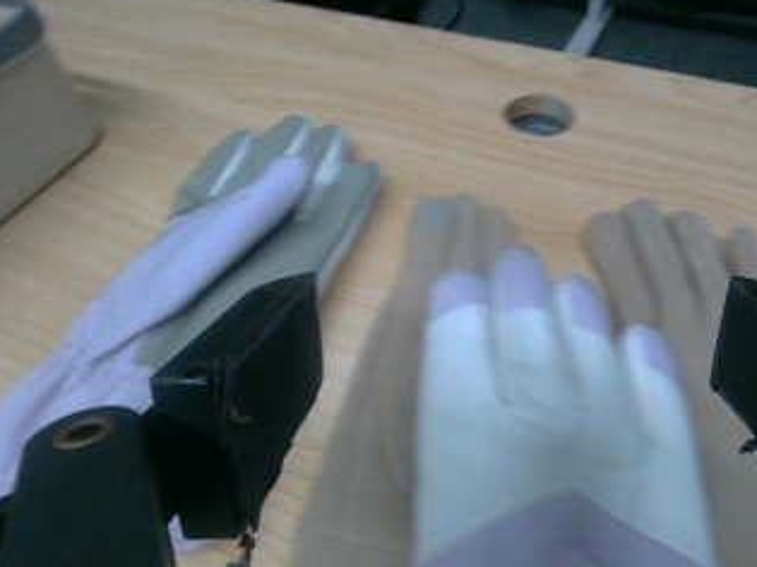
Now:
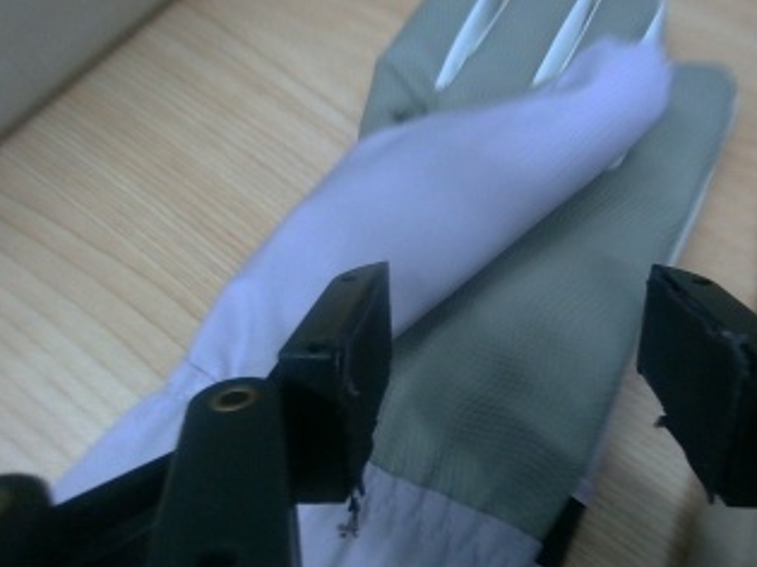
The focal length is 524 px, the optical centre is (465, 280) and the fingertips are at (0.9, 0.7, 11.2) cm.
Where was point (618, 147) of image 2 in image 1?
[284, 204]
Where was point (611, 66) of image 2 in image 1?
[275, 167]
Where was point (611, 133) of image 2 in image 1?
[276, 197]
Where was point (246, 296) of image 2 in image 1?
[96, 314]
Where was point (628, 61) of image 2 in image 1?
[283, 164]
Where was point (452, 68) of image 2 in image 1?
[221, 184]
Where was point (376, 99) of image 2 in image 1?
[175, 206]
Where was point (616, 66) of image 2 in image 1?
[277, 167]
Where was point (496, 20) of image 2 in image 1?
[247, 156]
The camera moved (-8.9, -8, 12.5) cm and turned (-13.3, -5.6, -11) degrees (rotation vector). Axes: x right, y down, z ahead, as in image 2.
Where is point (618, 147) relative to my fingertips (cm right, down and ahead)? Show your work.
Match in image 1: (284, 204)
Lens distortion: small
Without the rotation = (284, 204) rotated by (13.3, 5.6, 11) degrees = (359, 47)
Shift in x = 359 − 618 = -259 px
Pixels from centre = 359 − 465 = -106 px
Depth = (focal length × move right − pixels from centre × move ahead) / shift = (524 × (-8.9) − (-106) × 12.5) / (-259) = (-4663.6 − (-1325)) / (-259) = -3338.6 / (-259) = 12.9 cm
Right of the camera = (x − centre x) × depth / focal length = (618 − 465) × 12.9 / 524 = 3.8 cm
Down from the camera = (y − centre y) × depth / focal length = (147 − 280) × 12.9 / 524 = -3.3 cm
From the fingertips = (right, down, depth) − fingertips = (3.8, -3.3, 12.9) − (0.9, 0.7, 11.2) = (2.9, -4.0, 1.7) cm
Is that point where the fingertips would close? no
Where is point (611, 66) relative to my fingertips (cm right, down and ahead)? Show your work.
Match in image 1: (275, 167)
Lens distortion: small
Without the rotation = (275, 167) rotated by (13.3, 5.6, 11) degrees = (355, 4)
Shift in x = 355 − 611 = -256 px
Pixels from centre = 355 − 465 = -110 px
Depth = (focal length × move right − pixels from centre × move ahead) / shift = (524 × (-8.9) − (-110) × 12.5) / (-256) = (-4663.6 − (-1375)) / (-256) = -3288.6 / (-256) = 12.8 cm
Right of the camera = (x − centre x) × depth / focal length = (611 − 465) × 12.8 / 524 = 3.6 cm
Down from the camera = (y − centre y) × depth / focal length = (66 − 280) × 12.8 / 524 = -5.2 cm
From the fingertips = (right, down, depth) − fingertips = (3.6, -5.2, 12.8) − (0.9, 0.7, 11.2) = (2.7, -5.9, 1.6) cm
Is that point where the fingertips would close? no
